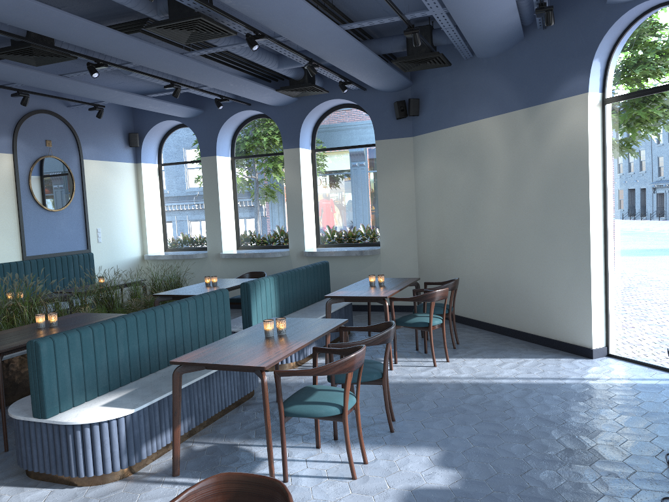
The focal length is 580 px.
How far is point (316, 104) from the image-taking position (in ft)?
30.4

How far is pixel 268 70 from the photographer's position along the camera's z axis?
8.74m

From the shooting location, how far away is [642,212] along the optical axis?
18.1 ft

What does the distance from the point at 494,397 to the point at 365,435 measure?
4.36 feet

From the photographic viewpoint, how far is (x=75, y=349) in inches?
151

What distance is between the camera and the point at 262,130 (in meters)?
10.2

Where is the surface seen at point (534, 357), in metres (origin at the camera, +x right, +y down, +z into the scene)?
(2.10, 1.12, 6.07)

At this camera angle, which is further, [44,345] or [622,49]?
[622,49]

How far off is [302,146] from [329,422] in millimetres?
5888

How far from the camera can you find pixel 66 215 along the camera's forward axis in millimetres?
9157

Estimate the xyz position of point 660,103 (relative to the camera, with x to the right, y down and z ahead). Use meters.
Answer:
(2.96, -1.34, 5.25)

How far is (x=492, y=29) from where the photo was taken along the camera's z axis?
5843 millimetres

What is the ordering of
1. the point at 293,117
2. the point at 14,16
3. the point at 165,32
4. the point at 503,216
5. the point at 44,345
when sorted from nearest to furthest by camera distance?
the point at 44,345 < the point at 14,16 < the point at 165,32 < the point at 503,216 < the point at 293,117

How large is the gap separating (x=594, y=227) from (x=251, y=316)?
11.9ft

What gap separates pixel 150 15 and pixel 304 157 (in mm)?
4379

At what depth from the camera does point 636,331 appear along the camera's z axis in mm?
5672

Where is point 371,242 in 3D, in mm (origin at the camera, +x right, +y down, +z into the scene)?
(616, -136, 9674)

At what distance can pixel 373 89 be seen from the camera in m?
8.92

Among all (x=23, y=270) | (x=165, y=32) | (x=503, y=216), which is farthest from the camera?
(x=23, y=270)

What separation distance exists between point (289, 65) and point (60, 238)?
4511 mm

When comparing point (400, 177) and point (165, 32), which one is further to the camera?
point (400, 177)

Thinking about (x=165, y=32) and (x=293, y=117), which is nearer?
(x=165, y=32)

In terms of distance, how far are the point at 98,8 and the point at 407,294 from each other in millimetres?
5661
